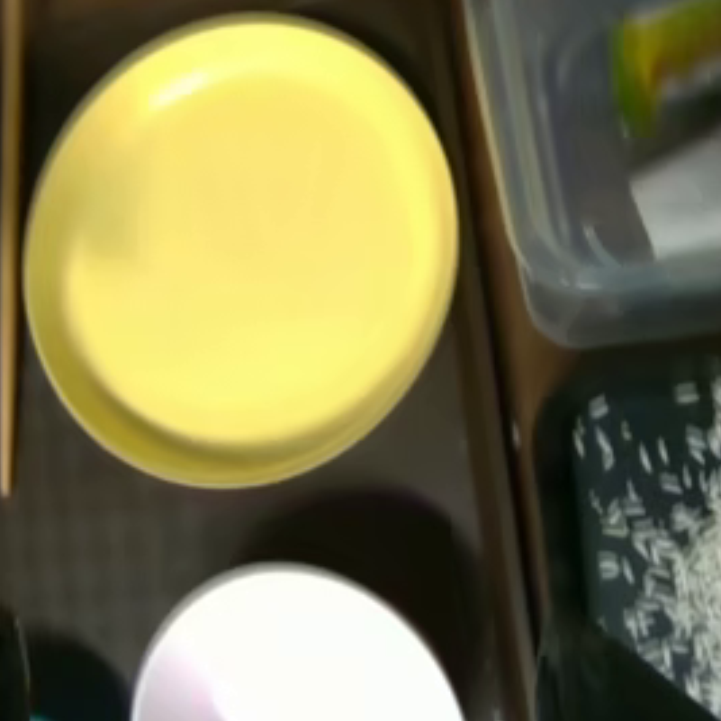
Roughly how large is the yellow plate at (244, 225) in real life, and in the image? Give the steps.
Real size ≈ 18.8 cm
Edges: (240, 17), (240, 484)
Size in pixels = 484 − 17 = 467 px
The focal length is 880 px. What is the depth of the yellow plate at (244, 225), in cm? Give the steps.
Depth = focal length × real size / size in pixels = 880 × 18.8 / 467 = 35.4 cm
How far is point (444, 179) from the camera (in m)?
0.318
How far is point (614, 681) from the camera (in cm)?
7.6
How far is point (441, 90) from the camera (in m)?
0.335
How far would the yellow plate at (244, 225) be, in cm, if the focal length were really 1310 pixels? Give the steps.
Depth = focal length × real size / size in pixels = 1310 × 18.8 / 467 = 52.7 cm
